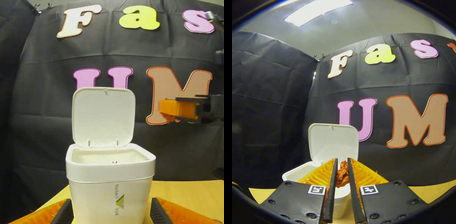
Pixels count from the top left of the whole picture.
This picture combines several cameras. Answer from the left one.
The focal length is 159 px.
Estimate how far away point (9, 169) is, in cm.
82.8
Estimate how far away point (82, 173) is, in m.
0.30
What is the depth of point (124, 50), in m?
0.71
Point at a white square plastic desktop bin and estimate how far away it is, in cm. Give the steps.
Position in the image: (110, 194)
Endpoints: (65, 163), (154, 163)
Size in the image = 154 − 65 = 89 px
Physical size ≈ 18.8 cm
Depth = focal length × physical size / size in the image = 159 × 18.8 / 89 = 33.6 cm
